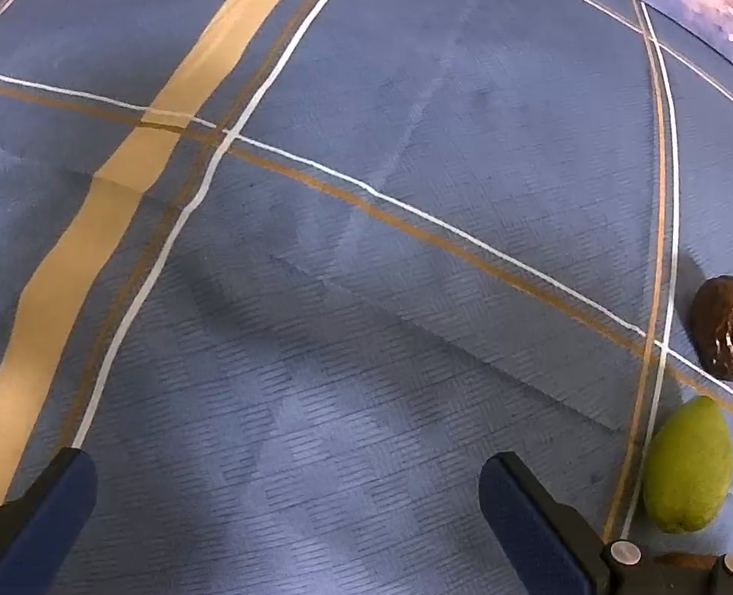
Prompt: Need depth of pixel 537,6 from the camera.
Options: 3.3cm | 22.8cm | 6.3cm | 12.0cm
Response: 22.8cm

Prompt: How far is pixel 187,136 from where the picture was taken?
Options: 24.8cm | 16.9cm
Response: 16.9cm

Prompt: what is distance of pixel 539,136 to the camera
Options: 37.7cm | 19.0cm
Response: 19.0cm

